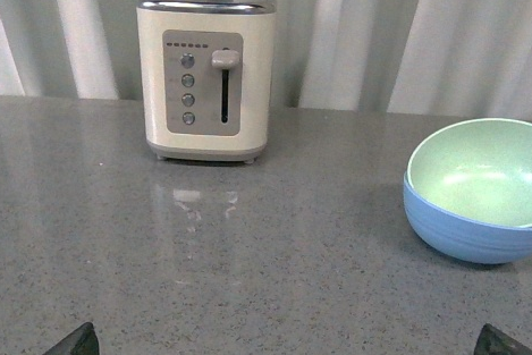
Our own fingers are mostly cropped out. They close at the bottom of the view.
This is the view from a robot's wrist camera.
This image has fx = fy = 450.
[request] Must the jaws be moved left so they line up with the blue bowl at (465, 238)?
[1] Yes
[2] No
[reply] 2
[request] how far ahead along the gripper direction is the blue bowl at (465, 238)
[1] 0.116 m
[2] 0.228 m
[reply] 2
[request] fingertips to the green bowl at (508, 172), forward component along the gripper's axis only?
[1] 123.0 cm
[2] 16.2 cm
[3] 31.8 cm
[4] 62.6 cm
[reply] 3
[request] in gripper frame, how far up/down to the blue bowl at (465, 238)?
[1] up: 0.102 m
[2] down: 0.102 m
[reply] 2
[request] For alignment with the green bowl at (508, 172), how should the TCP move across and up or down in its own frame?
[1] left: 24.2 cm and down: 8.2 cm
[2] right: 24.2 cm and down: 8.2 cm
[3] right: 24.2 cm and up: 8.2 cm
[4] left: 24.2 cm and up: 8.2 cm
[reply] 2
